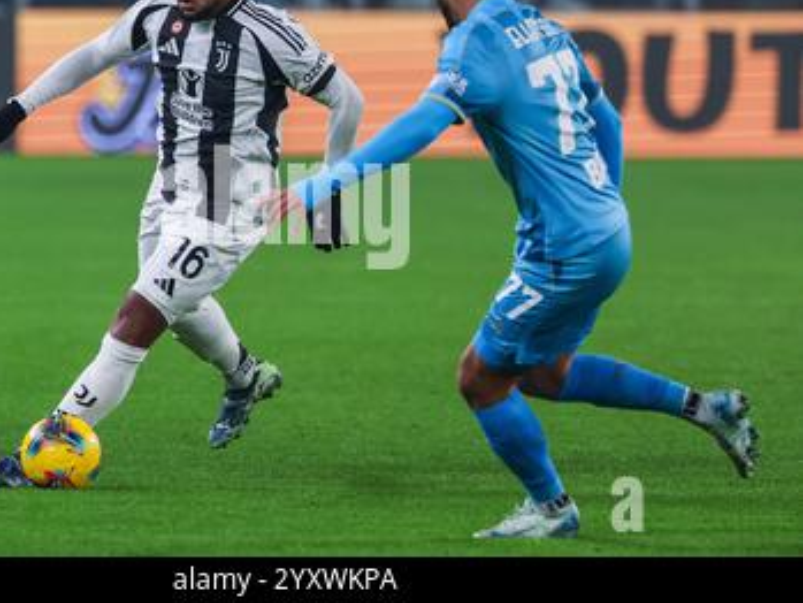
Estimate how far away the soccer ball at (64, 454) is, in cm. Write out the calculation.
Edges: (16, 451), (102, 451)
Actual size ≈ 29.3 cm
Apparent size = 102 - 16 = 86 px
Focal length ≈ 4940 px
Distance = focal length × actual size / apparent size = 4940 × 29.3 / 86 = 1683.0 cm
